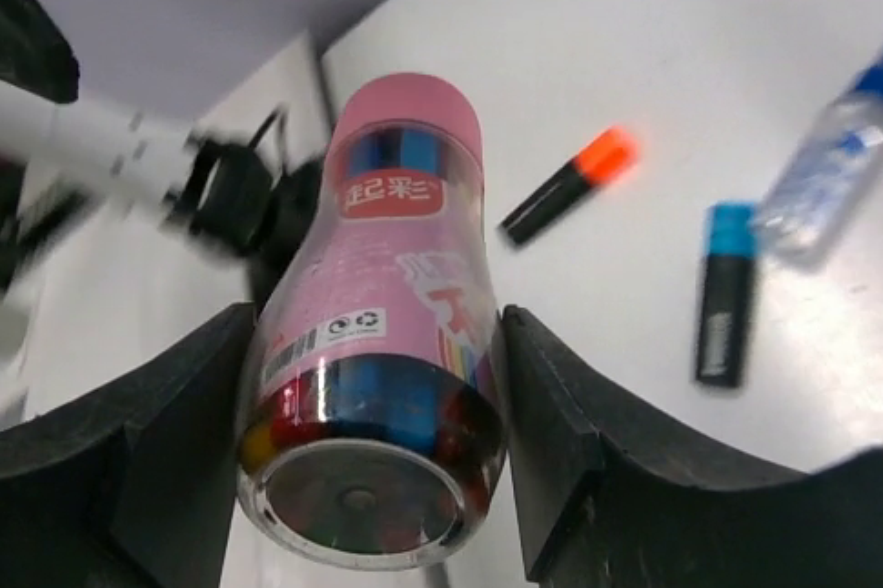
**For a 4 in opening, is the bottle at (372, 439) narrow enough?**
Yes.

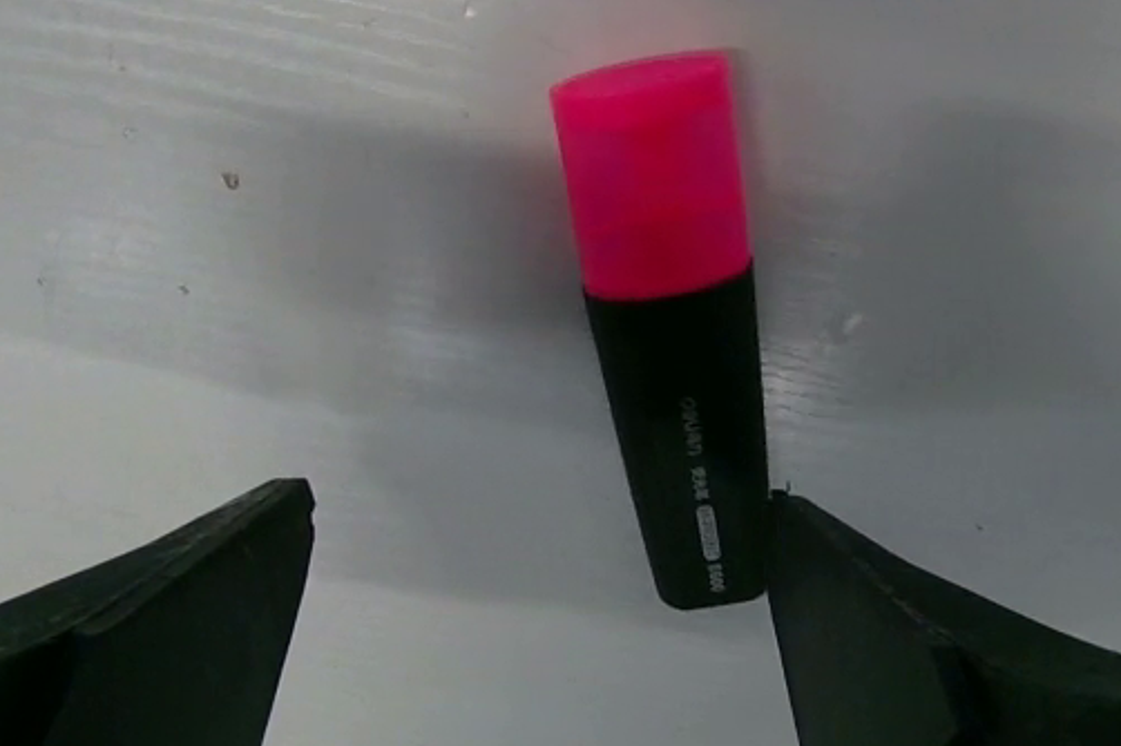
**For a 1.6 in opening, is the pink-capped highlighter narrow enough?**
Yes.

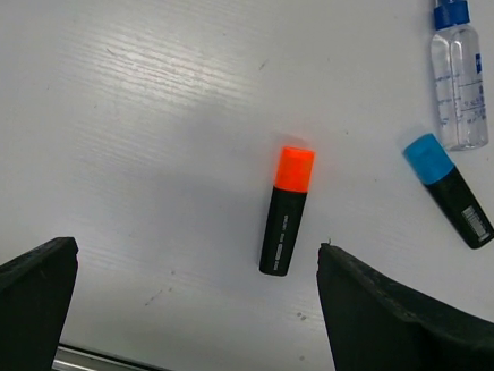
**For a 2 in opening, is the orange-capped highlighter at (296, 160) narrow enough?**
Yes.

